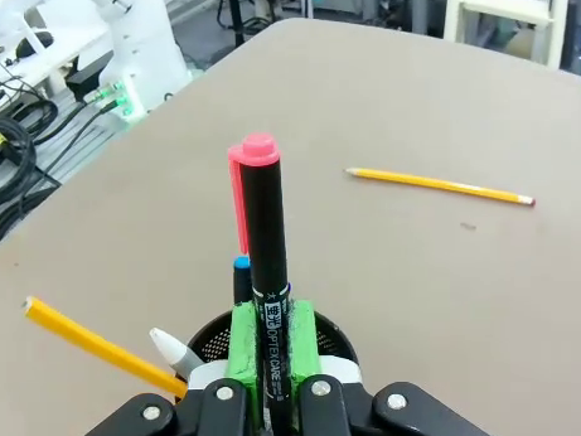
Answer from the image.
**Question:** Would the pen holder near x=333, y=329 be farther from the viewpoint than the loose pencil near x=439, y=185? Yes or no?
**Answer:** no

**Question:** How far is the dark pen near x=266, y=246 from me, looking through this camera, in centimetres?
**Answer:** 11.3 centimetres

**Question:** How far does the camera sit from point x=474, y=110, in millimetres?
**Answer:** 493 millimetres

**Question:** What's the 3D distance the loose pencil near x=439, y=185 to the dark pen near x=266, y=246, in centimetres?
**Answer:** 32.5 centimetres

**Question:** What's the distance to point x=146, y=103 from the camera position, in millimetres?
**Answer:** 779 millimetres

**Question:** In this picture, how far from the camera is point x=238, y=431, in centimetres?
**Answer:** 8.5 centimetres

